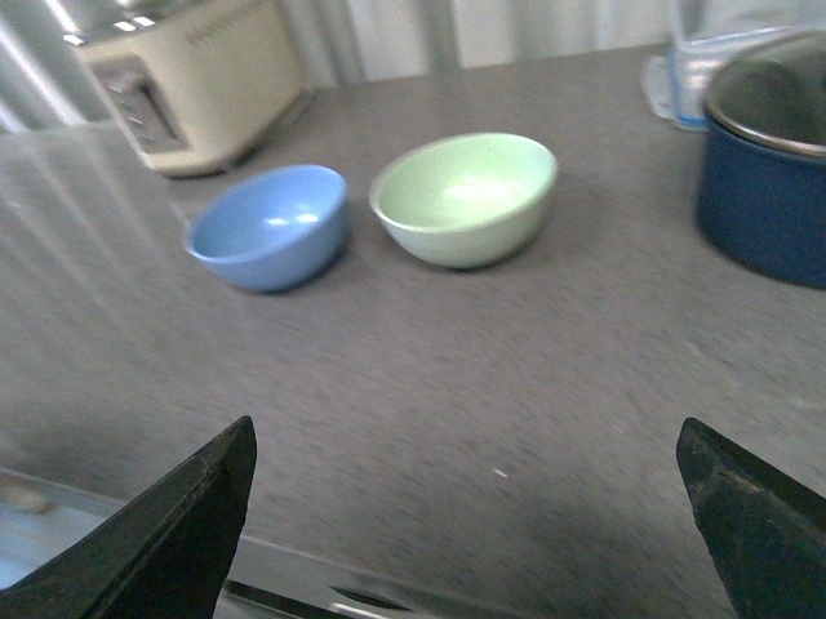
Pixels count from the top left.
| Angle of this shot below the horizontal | 40 degrees |
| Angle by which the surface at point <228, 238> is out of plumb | 30 degrees |
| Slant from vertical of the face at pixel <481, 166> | 17 degrees |
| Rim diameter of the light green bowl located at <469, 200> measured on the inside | 12.5 centimeters |
